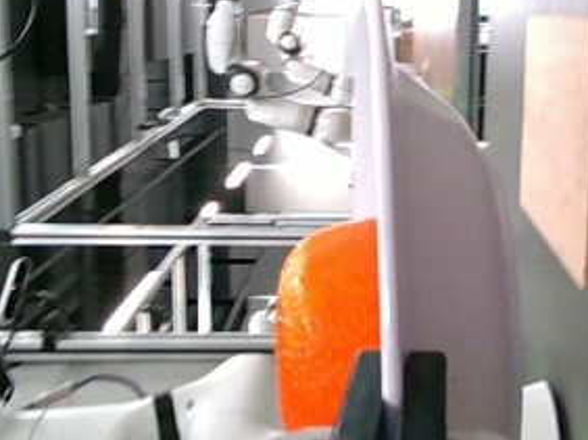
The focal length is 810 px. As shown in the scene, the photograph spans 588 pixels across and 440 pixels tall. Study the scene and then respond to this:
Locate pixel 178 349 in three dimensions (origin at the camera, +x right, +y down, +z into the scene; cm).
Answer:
(-19.9, 22.6, 153.7)

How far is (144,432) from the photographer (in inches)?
36.25

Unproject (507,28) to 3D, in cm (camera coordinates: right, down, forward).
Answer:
(32.0, -28.9, 116.7)

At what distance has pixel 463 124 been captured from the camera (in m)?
0.194

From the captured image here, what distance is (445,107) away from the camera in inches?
7.62

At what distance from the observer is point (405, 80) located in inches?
7.55

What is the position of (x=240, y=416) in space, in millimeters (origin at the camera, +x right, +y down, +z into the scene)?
(-50, 198, 876)

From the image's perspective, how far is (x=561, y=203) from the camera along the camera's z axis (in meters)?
0.771

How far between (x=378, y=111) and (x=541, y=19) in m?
0.766

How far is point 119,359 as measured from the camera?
156.0 centimetres

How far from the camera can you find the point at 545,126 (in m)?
0.845

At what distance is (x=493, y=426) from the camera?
168 mm

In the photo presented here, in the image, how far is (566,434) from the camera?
813 mm
